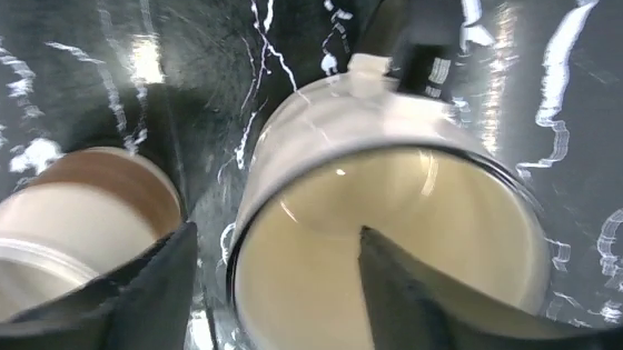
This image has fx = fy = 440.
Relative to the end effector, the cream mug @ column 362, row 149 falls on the right.
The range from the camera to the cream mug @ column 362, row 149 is 10.4 cm.
